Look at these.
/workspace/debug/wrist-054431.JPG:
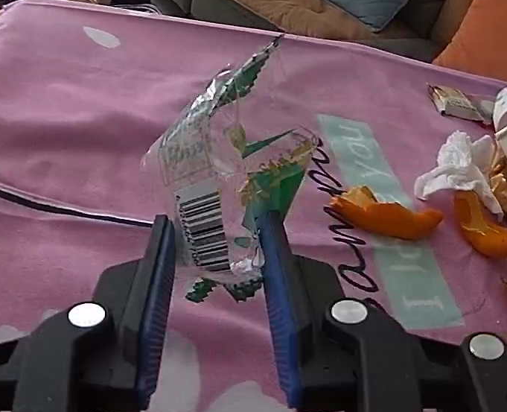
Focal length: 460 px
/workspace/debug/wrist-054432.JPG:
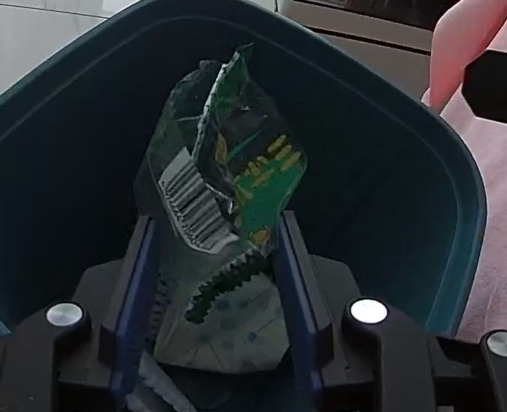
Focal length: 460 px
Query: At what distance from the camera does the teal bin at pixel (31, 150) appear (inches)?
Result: 6.9
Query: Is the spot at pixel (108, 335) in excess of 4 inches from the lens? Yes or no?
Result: no
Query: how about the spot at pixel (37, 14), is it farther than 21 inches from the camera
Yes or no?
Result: yes
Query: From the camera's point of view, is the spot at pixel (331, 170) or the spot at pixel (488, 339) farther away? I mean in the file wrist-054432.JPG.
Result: spot at pixel (331, 170)
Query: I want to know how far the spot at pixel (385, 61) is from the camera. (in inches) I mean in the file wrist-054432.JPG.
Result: 30.9
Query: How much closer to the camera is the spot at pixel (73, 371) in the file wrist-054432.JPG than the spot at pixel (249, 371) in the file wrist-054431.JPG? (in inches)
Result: 5.4
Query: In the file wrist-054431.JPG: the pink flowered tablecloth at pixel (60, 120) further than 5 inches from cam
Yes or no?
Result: yes
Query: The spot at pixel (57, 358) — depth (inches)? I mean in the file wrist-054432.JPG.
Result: 2.6
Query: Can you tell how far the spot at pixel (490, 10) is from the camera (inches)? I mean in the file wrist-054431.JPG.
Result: 51.7
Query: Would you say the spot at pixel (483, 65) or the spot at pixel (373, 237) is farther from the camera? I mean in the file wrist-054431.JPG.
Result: spot at pixel (483, 65)
